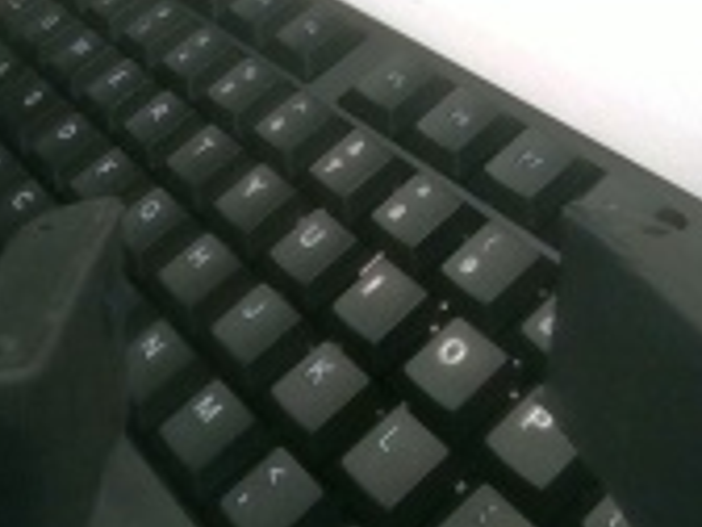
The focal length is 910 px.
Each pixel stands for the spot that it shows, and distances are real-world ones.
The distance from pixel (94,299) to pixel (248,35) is 15 centimetres.
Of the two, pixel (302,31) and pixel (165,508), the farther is pixel (302,31).
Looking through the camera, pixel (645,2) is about 23 centimetres away.
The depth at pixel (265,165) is 20 centimetres.
